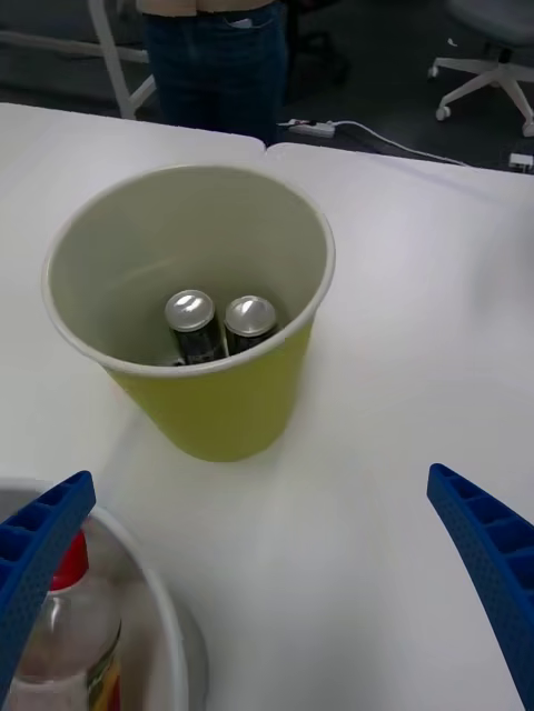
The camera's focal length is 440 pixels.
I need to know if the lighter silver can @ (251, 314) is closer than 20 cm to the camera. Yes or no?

No

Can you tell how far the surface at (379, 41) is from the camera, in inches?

The surface at (379, 41) sits about 100.3 in away.

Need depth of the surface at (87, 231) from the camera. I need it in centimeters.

It's roughly 34.4 cm from the lens.

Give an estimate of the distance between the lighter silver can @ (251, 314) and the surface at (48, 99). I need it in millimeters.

Straight line: 2597 mm.

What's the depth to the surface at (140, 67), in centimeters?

Depth: 244.5 cm.

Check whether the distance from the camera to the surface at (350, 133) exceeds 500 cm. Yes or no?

No

